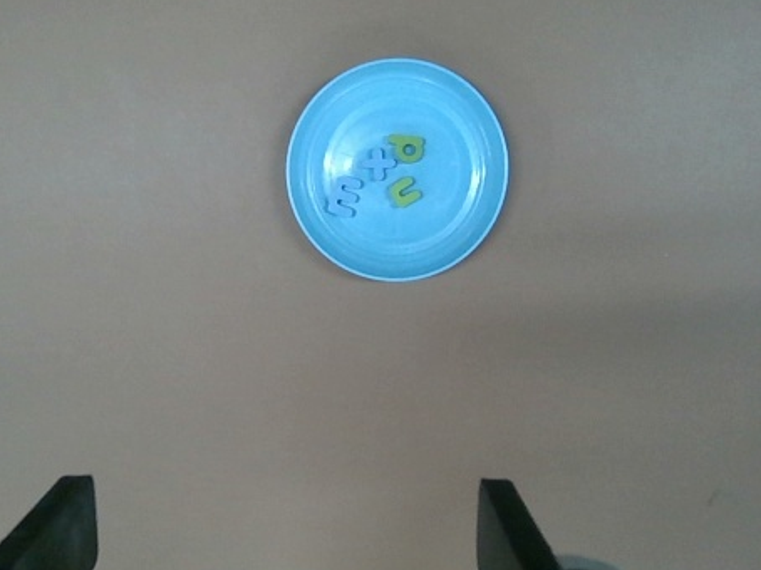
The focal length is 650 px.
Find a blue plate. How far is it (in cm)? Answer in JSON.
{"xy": [398, 255], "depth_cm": 61.0}
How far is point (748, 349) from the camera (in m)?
0.61
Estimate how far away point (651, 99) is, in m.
0.59
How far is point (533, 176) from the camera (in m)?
0.60
